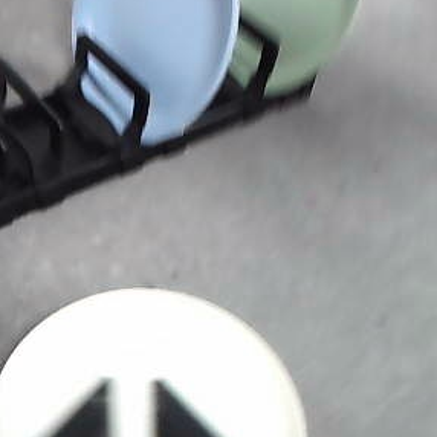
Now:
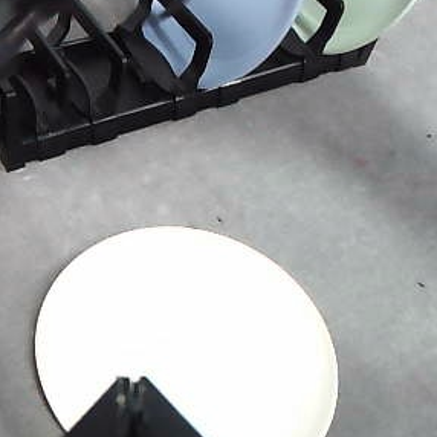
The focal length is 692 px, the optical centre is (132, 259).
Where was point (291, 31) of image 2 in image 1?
[228, 77]
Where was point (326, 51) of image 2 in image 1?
[267, 92]
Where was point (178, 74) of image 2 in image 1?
[119, 130]
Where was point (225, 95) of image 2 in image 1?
[170, 145]
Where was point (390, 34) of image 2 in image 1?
[329, 65]
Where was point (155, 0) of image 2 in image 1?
[90, 60]
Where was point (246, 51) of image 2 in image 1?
[186, 101]
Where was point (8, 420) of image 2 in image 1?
out of view
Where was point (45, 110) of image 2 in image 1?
out of view
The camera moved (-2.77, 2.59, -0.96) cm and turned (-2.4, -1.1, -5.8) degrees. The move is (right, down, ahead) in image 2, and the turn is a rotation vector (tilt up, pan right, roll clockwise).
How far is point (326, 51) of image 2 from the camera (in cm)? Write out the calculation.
In image 1: (267, 92)
Lens distortion: small
With the camera's turn undone = (267, 92) rotated by (2.4, 1.1, 5.8) degrees = (300, 76)
Shift in x = 300 - 326 = -26 px
Pixels from centre = 300 - 132 = 168 px
Depth = (focal length · move right - pixels from centre · move ahead) / shift = (692 · (-2.77) - 168 · (-0.96)) / (-26) = (-1916.84 - (-161.28)) / (-26) = -1755.56 / (-26) = 67.5 cm
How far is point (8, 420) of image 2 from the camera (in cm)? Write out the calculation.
In image 1: out of view, so can't triangulate
Estimated depth ≈ 43.7 cm
